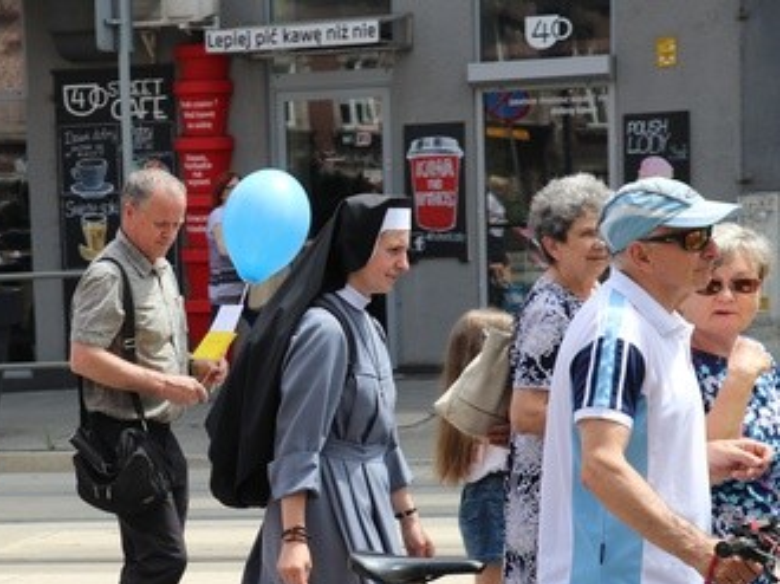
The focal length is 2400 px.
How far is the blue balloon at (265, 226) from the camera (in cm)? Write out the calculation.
Opposite edges: (263, 168), (262, 282)
Physical size ≈ 34.6 cm
Size in pixels = √((263 - 262)² + (282 - 168)²) = 114 px
Depth = focal length · physical size / size in pixels = 2400 · 34.6 / 114 = 728.4 cm
